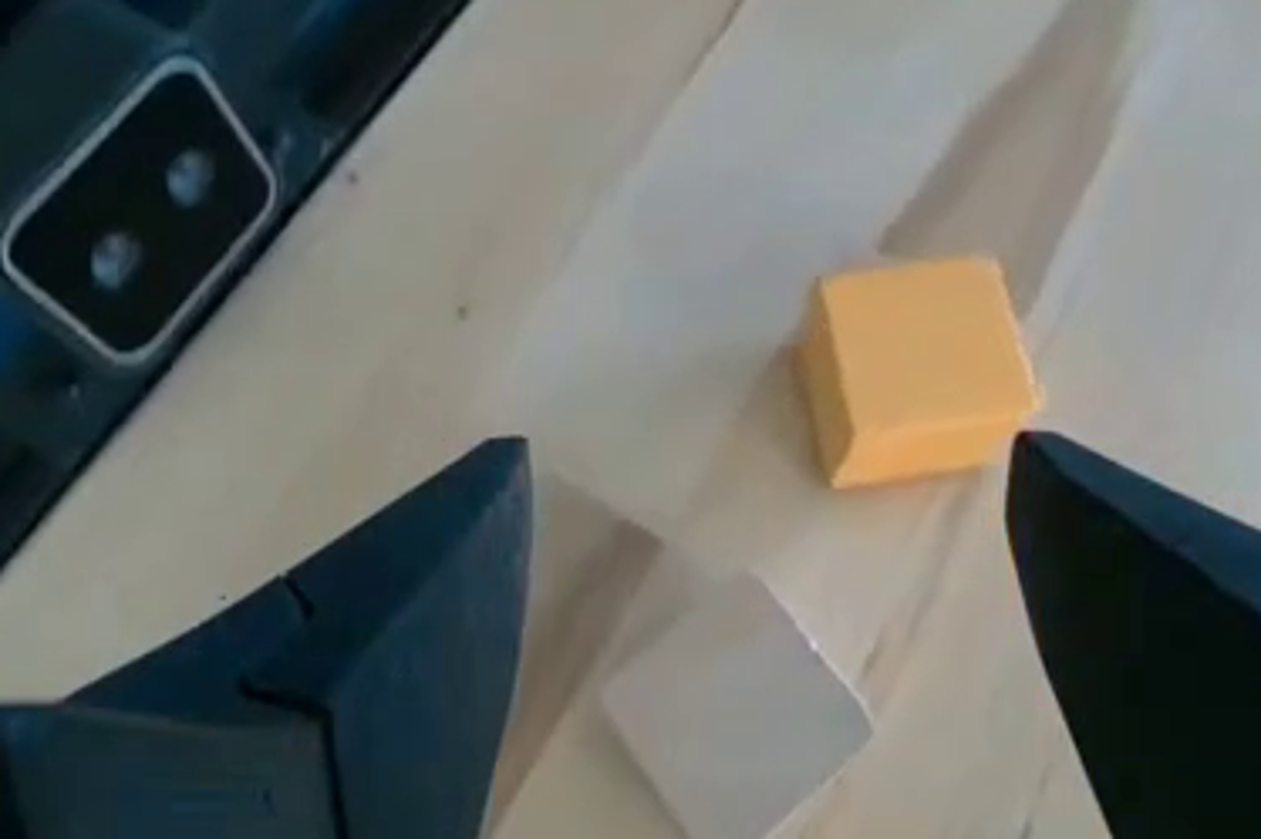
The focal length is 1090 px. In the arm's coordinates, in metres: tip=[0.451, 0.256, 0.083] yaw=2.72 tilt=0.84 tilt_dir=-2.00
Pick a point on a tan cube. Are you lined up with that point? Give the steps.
Tan cube: pixel (733, 702)
Spot straight below the gripper: (750, 592)
Error right in the picture: about -0.003 m
Error up in the picture: about -0.015 m
Picture right, in the arm's axes = (cos(yaw), sin(yaw)) = (cos(2.72), sin(2.72)) = (-0.912, 0.409)
Picture up, in the arm's axes = (-sin(yaw), cos(yaw)) = (-0.409, -0.912)
Move = error right * picture right + error up * picture up = -0.003 * (-0.912, 0.409) + (-0.015) * (-0.409, -0.912) = (0.009, 0.012) m
Target = tip + move = (0.451, 0.256) + (0.009, 0.012) = (0.460, 0.268) m
Distance to move = sqrt(0.009^2 + 0.012^2) = 0.015 m
Lined up (within 0.02 m)? 0.015 < 0.02, so yes
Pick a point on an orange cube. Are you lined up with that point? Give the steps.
Orange cube: pixel (918, 368)
Spot straight below the gripper: (750, 592)
Error right in the picture: about 0.028 m
Error up in the picture: about 0.036 m
Picture right, in the arm's axes = (cos(yaw), sin(yaw)) = (cos(2.72), sin(2.72)) = (-0.912, 0.409)
Picture up, in the arm's axes = (-sin(yaw), cos(yaw)) = (-0.409, -0.912)
Move = error right * picture right + error up * picture up = 0.028 * (-0.912, 0.409) + 0.036 * (-0.409, -0.912) = (-0.040, -0.021) m
Target = tip + move = (0.451, 0.256) + (-0.040, -0.021) = (0.411, 0.235) m
Distance to move = sqrt((-0.040)^2 + (-0.021)^2) = 0.045 m
Lined up (within 0.02 m)? 0.045 >= 0.02, so no
